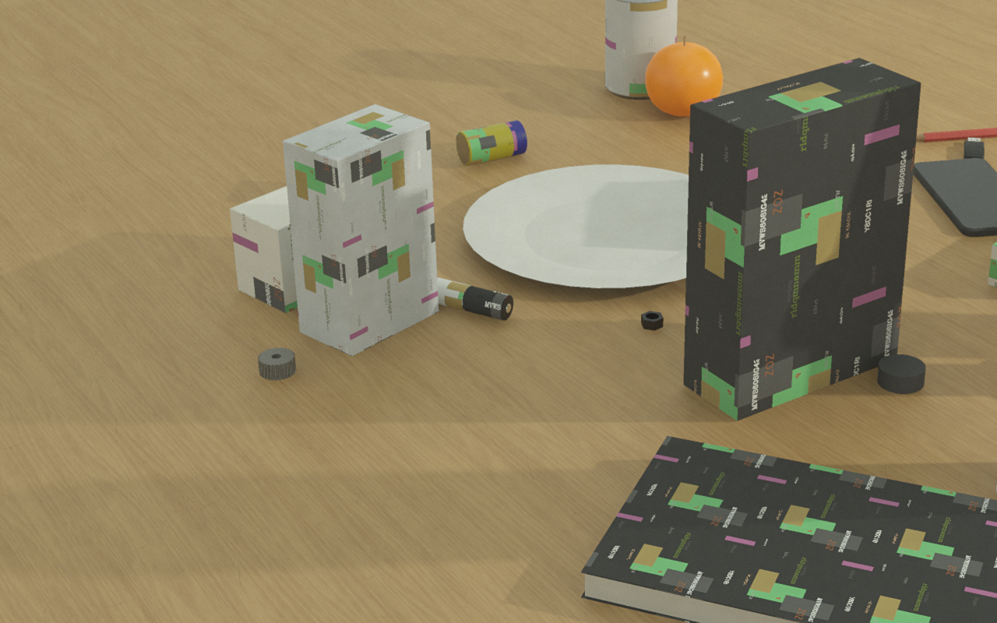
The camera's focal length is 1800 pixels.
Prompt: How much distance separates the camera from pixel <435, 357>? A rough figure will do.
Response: 1.4 m

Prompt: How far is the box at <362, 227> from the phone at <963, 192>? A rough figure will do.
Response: 0.6 m

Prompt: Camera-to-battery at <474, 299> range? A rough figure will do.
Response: 1.4 m

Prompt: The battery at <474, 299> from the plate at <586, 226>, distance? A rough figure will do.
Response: 0.2 m

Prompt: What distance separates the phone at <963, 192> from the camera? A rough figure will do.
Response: 1.6 m

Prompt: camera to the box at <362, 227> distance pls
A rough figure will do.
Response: 1.4 m

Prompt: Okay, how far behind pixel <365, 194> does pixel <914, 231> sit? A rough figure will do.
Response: 0.2 m

